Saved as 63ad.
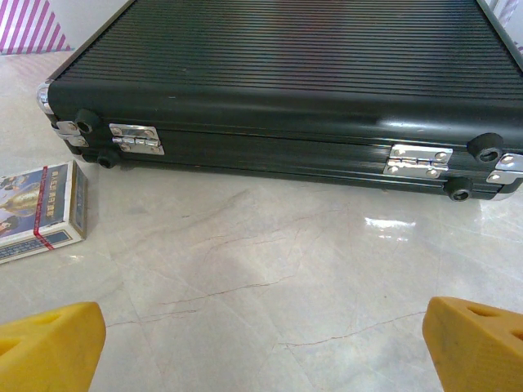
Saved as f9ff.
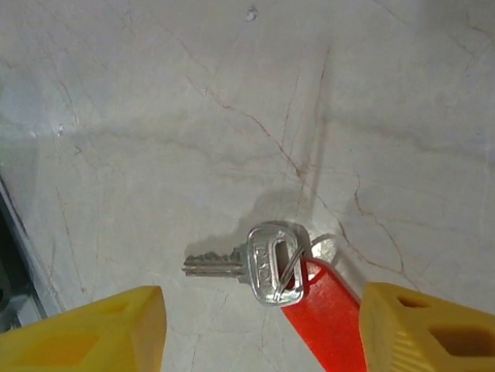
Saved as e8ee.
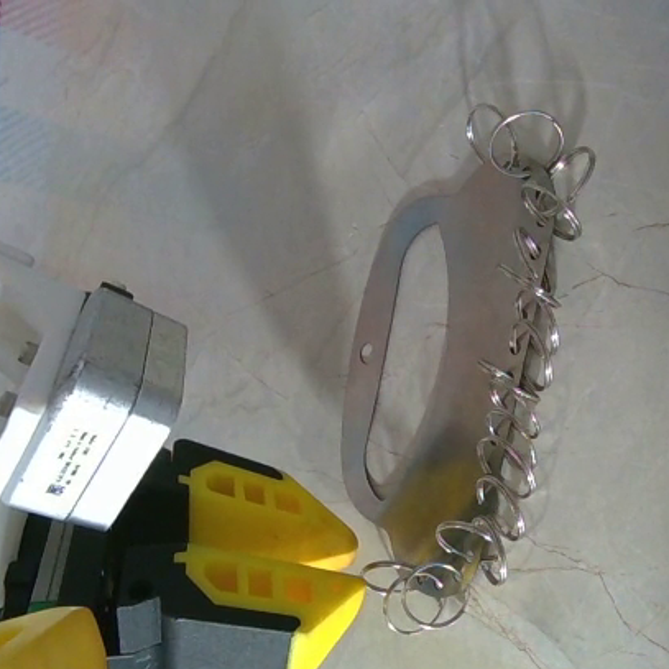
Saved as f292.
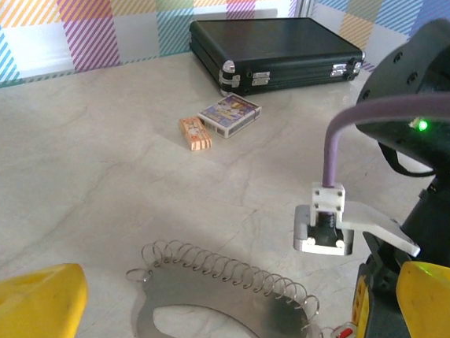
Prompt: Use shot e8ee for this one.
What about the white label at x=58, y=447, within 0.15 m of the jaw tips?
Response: yes

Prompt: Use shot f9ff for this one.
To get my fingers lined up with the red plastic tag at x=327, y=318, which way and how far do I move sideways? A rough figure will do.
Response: It's 0.02 m right.

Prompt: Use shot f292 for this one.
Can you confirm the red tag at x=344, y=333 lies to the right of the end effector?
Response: yes

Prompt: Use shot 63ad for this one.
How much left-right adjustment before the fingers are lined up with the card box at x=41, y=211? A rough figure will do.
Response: My estimate is 0.13 m left.

